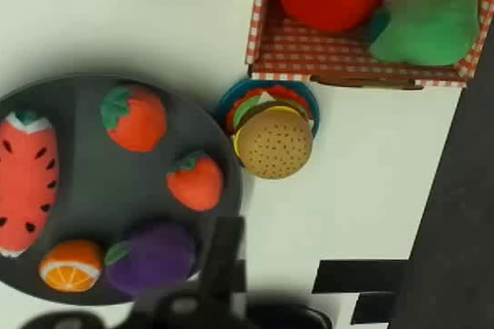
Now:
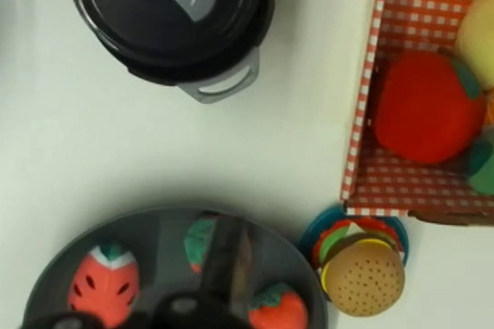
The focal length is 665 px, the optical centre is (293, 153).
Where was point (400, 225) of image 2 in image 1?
[310, 94]
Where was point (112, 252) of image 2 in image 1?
[27, 117]
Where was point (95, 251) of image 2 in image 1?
[10, 117]
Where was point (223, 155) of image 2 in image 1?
[136, 25]
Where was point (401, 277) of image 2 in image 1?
[308, 142]
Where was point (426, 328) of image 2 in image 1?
[337, 194]
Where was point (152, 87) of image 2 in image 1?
out of view
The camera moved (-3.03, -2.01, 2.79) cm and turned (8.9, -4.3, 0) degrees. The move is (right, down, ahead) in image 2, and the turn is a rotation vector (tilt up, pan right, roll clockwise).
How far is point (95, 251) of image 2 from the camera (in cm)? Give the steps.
In image 1: (10, 117)
Lens distortion: small
Without the rotation = (10, 117) rotated by (-8.9, 4.3, 0) degrees = (66, 220)
Shift in y = 220 - 251 = -31 px
Pixels from centre = 220 - 153 = 67 px
Depth = (focal length * move down - pixels from centre * move ahead) / shift = (665 * (-2.01) - 67 * 2.79) / (-31) = (-1336.65 - 186.93) / (-31) = -1523.58 / (-31) = 49.1 cm
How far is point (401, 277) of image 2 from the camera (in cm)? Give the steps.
In image 1: (308, 142)
Lens distortion: small
Without the rotation = (308, 142) rotated by (-8.9, 4.3, 0) degrees = (359, 246)
Shift in x = 359 - 401 = -42 px
Pixels from centre = 359 - 293 = 66 px
Depth = (focal length * move right - pixels from centre * move ahead) / shift = (665 * (-3.03) - 66 * 2.79) / (-42) = (-2014.95 - 184.14) / (-42) = -2199.09 / (-42) = 52.4 cm
